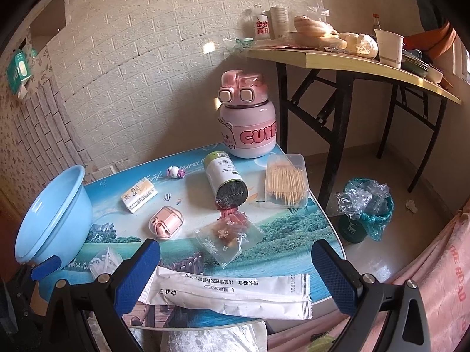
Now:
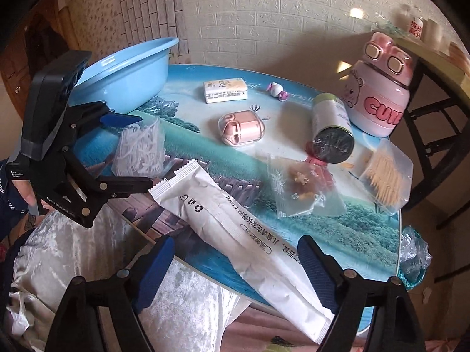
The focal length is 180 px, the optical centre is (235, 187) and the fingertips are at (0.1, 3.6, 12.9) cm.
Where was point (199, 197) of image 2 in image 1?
[170, 286]
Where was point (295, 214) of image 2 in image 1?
[232, 258]
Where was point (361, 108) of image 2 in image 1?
[241, 144]
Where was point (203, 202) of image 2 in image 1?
[174, 288]
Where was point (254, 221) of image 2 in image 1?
[211, 279]
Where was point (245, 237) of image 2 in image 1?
[211, 292]
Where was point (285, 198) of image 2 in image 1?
[220, 253]
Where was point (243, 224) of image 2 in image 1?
[206, 285]
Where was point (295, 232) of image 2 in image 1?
[241, 268]
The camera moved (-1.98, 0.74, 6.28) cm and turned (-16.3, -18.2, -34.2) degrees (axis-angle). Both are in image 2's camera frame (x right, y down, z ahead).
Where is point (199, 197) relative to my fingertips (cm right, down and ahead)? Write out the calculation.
Same point in image 1: (170, 286)
Lens distortion: too large to triangulate
Depth by eye ≈ 13.0 cm
Right of the camera = (x − centre x) × depth ÷ focal length = (199 − 235) × 13.0 ÷ 180 = -2.6 cm
Down from the camera = (y − centre y) × depth ÷ focal length = (197 − 187) × 13.0 ÷ 180 = 0.7 cm
Offset = (right, down, depth) − fingertips = (-2.6, 0.7, 13.0) − (0.1, 3.6, 12.9) = (-2.7, -2.9, 0.1) cm
Between the fingers? no
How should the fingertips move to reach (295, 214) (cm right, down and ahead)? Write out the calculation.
Same point in image 1: (232, 258)
Lens distortion: too large to triangulate
Depth by eye ≈ 13.1 cm
Right of the camera ≈ 4.5 cm
Down from the camera ≈ 2.1 cm
Offset = (right, down, depth) − fingertips = (4.5, 2.1, 13.1) − (0.1, 3.6, 12.9) = (4.4, -1.5, 0.2) cm
Between the fingers? maybe
